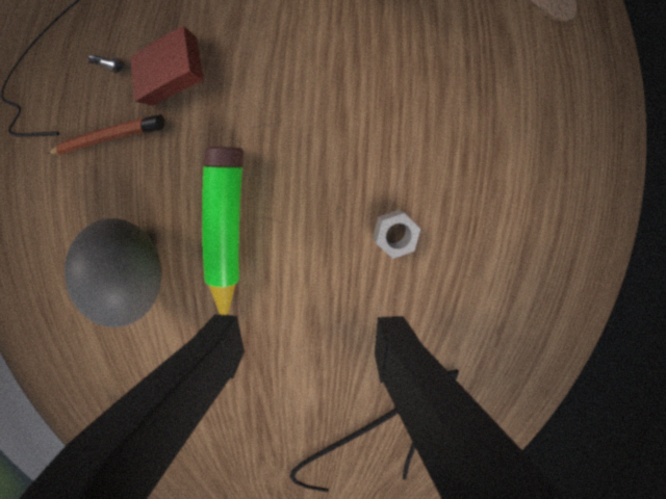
How far away does the ball near (112, 272) sit from the point where this was shot in millimeters? Number only.
Answer:
84
Pick the farther one: the bolt near (110, 63) or the spot at (45, 268).
Answer:
spot at (45, 268)
What depth would a depth sensor at the camera report for the block near (167, 67) in millimeters? Number only.
Answer:
86
Give the 3D distance separating the ball near (112, 272) and the block near (167, 67). In millimeters, please. Number only.
Answer:
97
What's the depth of the pencil near (111, 133) in this frame in millimeters? Number only.
Answer:
100
Give an estimate of the distance between the spot at (45, 268) and the marker near (222, 221). In millimeters, please. Number only.
Answer:
210
Can you tell how far the marker near (222, 221) is from the camera in millimeters? Number only.
Answer:
109
Is the spot at (501, 397) or is the nut near (402, 244) the farther one from the camera?
Answer:
spot at (501, 397)
